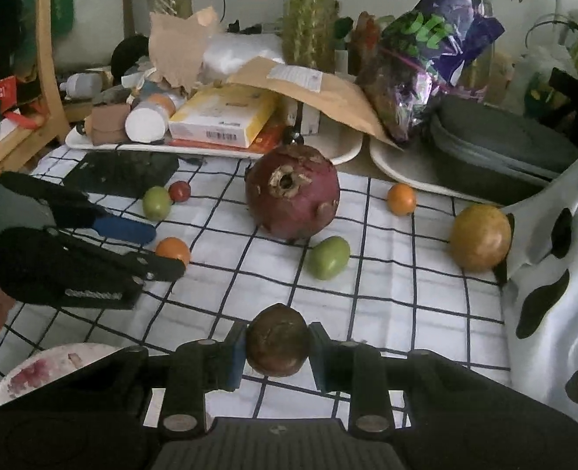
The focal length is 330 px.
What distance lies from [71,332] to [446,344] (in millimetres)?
285

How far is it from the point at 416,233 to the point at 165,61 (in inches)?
14.04

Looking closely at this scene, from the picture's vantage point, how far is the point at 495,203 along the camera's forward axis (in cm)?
28.1

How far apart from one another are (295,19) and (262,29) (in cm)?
36.2

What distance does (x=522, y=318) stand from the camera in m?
0.195

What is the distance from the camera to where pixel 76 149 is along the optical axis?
1.281 feet

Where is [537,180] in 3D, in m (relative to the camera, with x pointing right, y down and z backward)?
(0.236, -0.055, -0.242)

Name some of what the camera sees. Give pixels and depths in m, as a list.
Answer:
- small orange fruit (401,198): 0.286 m
- floral white plate (46,373): 0.162 m
- dark brown round fruit (280,341): 0.125 m

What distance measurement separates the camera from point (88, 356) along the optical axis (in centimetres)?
17.0

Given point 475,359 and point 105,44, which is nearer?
point 475,359

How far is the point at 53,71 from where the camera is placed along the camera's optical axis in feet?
1.988

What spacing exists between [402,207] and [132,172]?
28.7cm

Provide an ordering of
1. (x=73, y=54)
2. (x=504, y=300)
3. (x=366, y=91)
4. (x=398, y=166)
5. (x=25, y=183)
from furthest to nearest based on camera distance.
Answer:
(x=73, y=54) > (x=366, y=91) > (x=398, y=166) > (x=504, y=300) > (x=25, y=183)

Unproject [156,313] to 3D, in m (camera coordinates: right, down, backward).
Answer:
(-0.099, 0.058, -0.226)

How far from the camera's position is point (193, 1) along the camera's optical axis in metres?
0.807

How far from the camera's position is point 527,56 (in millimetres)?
347

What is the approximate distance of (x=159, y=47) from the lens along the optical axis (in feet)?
1.141

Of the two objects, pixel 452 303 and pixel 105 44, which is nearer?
pixel 452 303
